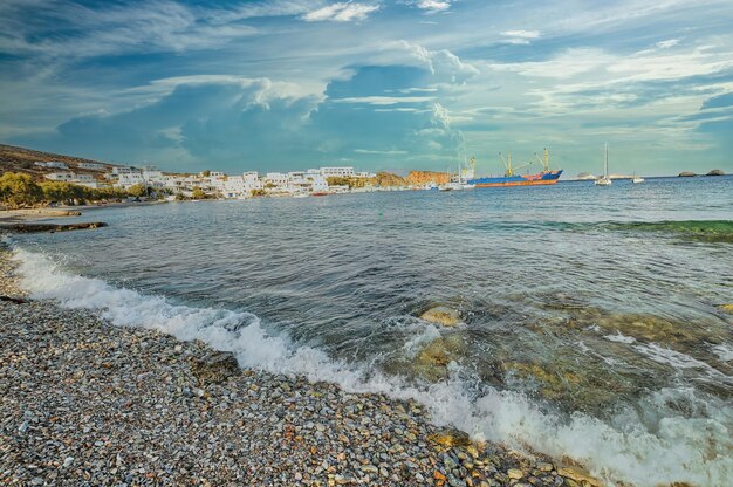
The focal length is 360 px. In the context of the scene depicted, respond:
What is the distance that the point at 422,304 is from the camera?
45.1 ft

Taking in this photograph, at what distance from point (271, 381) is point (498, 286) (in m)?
10.9

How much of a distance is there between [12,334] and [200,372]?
22.9 feet

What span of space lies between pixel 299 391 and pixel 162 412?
8.57ft

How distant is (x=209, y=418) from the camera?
667 cm

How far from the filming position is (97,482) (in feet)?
16.4

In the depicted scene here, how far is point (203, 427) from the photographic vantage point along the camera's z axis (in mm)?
6352

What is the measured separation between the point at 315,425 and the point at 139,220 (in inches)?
2863

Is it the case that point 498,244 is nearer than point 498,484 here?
No

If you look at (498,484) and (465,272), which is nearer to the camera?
(498,484)

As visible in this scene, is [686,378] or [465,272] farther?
[465,272]

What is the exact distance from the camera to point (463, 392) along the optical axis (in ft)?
25.5

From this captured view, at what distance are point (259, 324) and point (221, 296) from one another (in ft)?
15.6

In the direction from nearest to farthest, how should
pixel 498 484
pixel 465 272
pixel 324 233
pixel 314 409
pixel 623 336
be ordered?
pixel 498 484 → pixel 314 409 → pixel 623 336 → pixel 465 272 → pixel 324 233

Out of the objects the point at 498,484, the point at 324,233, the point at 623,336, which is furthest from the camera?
the point at 324,233

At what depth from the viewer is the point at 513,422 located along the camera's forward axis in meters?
6.71

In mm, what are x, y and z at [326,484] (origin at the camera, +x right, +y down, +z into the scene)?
(-575, 3426, 5109)

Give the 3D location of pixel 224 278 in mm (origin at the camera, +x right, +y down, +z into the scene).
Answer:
(-7705, 1871, 19438)

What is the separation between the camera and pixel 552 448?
241 inches

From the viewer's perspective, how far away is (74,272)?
2155 centimetres

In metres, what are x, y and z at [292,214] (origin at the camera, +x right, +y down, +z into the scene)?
(-15.60, -6.02, 75.31)

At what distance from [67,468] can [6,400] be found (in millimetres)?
3201

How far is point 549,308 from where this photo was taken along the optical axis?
1262 cm
